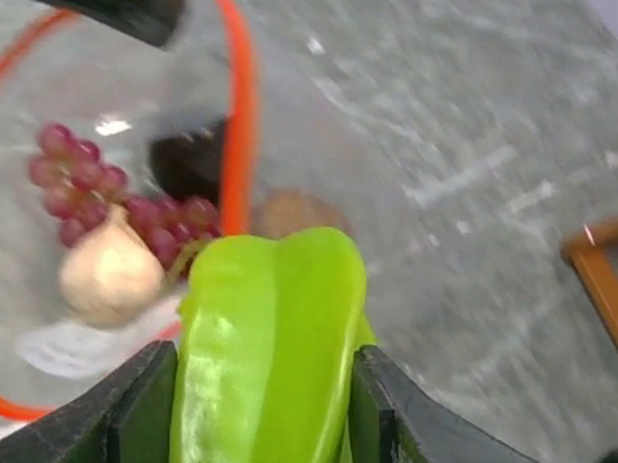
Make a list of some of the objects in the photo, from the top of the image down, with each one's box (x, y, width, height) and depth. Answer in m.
1. black avocado: [148, 119, 80, 87]; 0.413 m
2. red grape bunch: [27, 124, 191, 145]; 0.356 m
3. brown potato: [253, 189, 97, 50]; 0.454 m
4. garlic bulb: [60, 205, 105, 124]; 0.333 m

